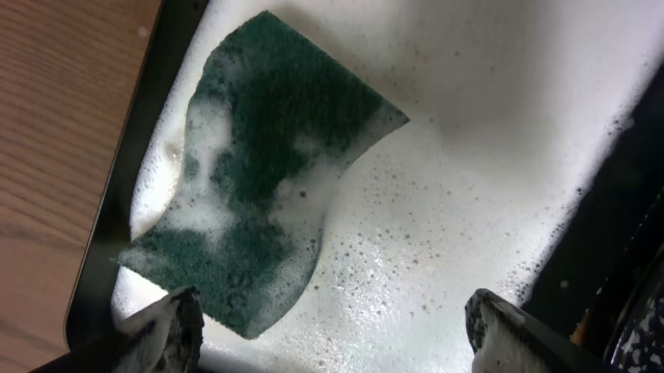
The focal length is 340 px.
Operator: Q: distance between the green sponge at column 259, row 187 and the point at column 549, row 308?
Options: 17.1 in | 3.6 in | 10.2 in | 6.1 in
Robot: 6.1 in
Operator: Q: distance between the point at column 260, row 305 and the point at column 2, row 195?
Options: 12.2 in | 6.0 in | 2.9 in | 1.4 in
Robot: 6.0 in
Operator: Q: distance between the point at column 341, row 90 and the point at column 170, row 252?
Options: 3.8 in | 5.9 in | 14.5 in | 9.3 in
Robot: 3.8 in
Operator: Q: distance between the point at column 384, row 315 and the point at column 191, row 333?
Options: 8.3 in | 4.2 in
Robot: 4.2 in
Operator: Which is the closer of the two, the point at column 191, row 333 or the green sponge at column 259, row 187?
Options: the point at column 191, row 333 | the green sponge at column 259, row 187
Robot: the point at column 191, row 333
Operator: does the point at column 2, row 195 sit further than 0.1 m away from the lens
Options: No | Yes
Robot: Yes
